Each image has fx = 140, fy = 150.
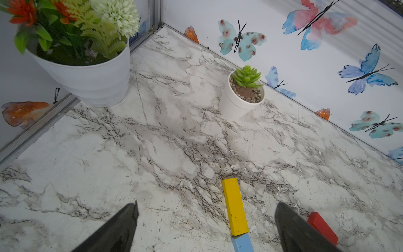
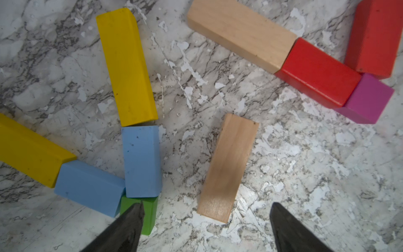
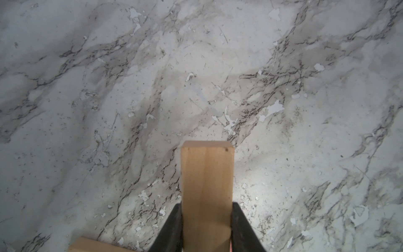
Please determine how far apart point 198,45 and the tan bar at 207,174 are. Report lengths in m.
0.142

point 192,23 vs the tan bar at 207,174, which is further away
point 192,23

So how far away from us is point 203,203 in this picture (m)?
0.078

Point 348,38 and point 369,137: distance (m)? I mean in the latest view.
0.118

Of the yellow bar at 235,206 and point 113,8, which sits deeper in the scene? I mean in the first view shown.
yellow bar at 235,206

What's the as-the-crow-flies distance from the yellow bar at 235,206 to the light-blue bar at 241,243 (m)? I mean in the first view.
0.054

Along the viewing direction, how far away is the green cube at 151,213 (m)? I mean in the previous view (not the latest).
0.126

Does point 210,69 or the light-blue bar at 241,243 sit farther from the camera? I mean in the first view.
point 210,69

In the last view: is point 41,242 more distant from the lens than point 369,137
No.

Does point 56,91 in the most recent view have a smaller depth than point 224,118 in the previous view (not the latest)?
No.

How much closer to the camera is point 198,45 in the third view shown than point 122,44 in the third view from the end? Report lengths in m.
0.053

